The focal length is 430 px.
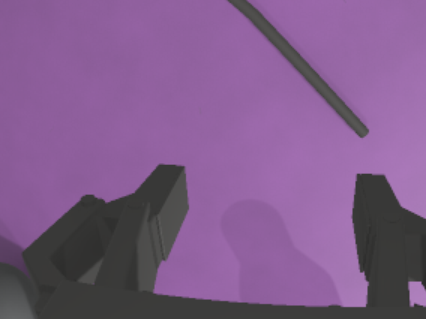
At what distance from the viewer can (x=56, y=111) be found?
0.833ft

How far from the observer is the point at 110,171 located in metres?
0.263

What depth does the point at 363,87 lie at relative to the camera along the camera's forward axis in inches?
8.43

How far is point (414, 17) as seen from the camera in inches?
7.65

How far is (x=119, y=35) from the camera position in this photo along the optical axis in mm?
228

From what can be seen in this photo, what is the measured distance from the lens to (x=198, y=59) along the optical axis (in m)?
0.225

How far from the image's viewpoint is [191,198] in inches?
10.21
